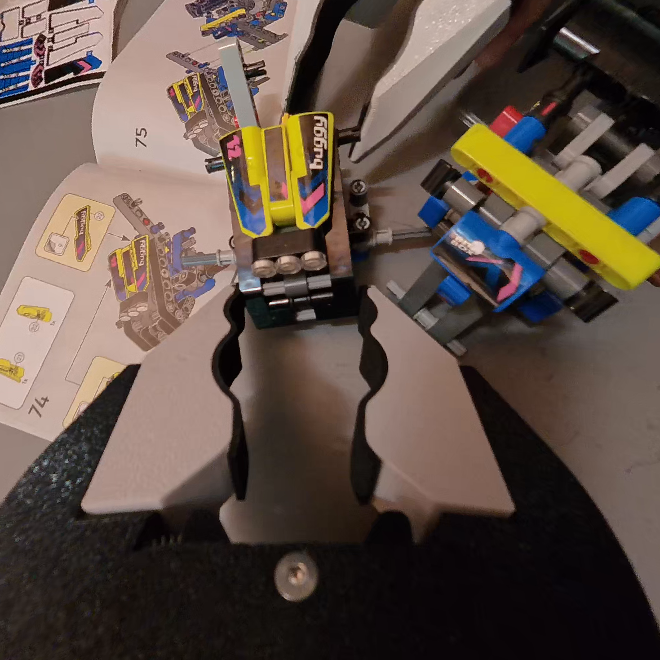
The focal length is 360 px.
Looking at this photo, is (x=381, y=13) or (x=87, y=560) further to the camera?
(x=381, y=13)

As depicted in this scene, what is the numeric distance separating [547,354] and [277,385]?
0.343 feet

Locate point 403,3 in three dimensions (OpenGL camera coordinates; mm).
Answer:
(37, 175, -196)

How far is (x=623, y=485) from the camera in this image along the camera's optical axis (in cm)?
13.2

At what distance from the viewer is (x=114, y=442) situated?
70 mm

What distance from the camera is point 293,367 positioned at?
0.490ft

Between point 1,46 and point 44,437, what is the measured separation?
251 mm

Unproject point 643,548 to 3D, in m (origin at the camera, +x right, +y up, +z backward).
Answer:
(0.099, -0.070, -0.127)

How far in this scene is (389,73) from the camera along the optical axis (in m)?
0.13

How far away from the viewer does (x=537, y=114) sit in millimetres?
95

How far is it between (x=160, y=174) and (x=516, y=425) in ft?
0.61

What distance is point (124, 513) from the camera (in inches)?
2.32

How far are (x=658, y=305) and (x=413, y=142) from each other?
0.388 feet

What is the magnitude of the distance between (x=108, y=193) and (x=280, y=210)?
0.352 feet

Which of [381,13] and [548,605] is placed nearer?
[548,605]

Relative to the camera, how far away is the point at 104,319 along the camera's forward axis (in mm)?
156

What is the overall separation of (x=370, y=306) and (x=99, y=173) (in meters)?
0.16

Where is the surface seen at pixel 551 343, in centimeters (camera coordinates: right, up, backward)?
(8.3, -0.5, -14.6)

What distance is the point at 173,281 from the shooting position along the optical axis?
0.16 m

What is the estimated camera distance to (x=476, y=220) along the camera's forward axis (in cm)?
9.7
